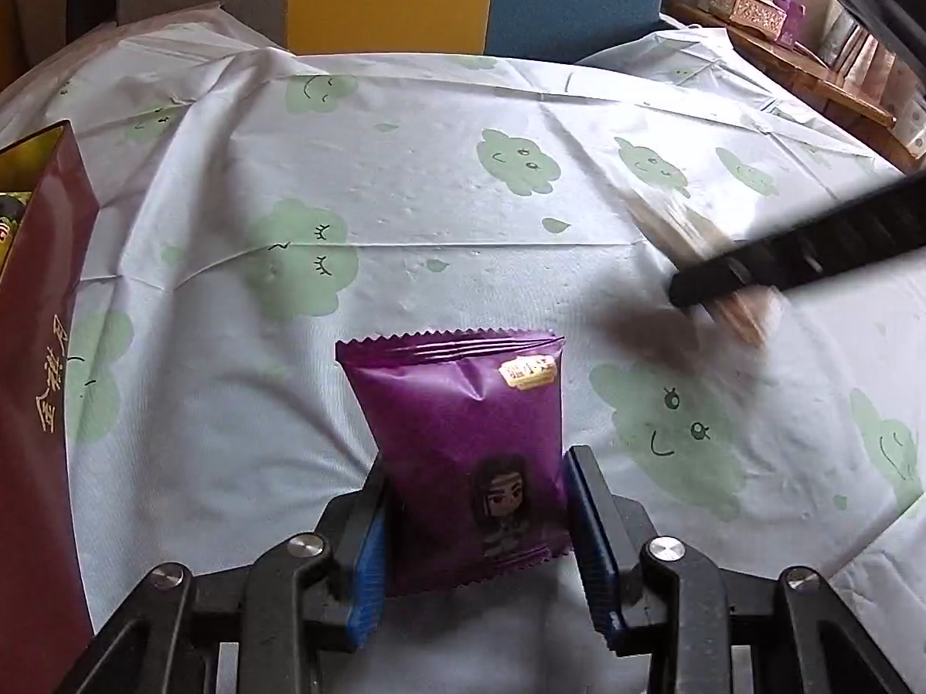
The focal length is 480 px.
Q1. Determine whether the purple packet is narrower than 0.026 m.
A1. No

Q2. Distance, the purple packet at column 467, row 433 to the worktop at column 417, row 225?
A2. Estimated: 0.121 m.

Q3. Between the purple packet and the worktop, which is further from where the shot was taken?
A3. Probably the worktop.

